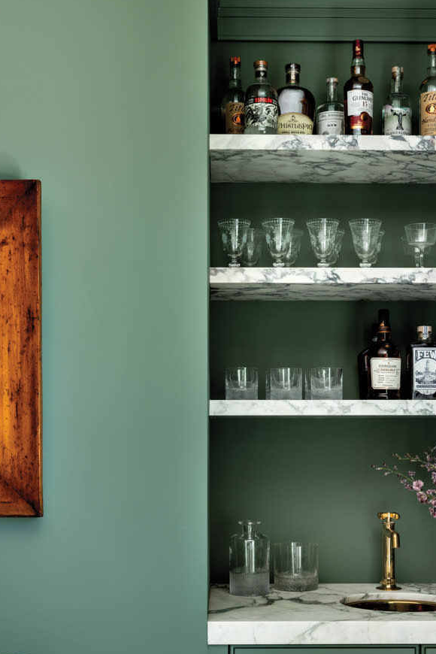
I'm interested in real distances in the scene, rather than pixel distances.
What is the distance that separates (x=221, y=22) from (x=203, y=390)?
4.09 feet

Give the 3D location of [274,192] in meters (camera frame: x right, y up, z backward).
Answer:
(0.18, 0.42, -2.63)

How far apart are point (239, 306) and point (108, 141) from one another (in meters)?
0.70

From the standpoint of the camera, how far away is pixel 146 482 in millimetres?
2008

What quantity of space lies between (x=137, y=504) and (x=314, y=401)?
1.86 ft

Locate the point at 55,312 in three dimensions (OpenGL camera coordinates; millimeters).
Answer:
(-398, 33, -2058)

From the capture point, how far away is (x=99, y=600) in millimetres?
1975

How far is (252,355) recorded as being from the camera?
8.41 feet

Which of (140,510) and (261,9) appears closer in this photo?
(140,510)

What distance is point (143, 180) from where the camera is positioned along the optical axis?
6.86ft

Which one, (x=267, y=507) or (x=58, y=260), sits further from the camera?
(x=267, y=507)

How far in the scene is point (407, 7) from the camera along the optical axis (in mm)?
2624

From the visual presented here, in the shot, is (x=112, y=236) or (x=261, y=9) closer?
(x=112, y=236)

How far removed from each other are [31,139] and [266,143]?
609 millimetres

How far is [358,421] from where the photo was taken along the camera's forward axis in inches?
99.5

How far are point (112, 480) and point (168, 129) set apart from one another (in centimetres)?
88

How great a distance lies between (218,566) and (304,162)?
122 centimetres

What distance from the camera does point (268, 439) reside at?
2525 millimetres

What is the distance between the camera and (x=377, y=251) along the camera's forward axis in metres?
2.33

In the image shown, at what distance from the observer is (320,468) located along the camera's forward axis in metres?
2.51

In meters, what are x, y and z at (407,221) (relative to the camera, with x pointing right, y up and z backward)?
(0.60, 0.33, -2.61)
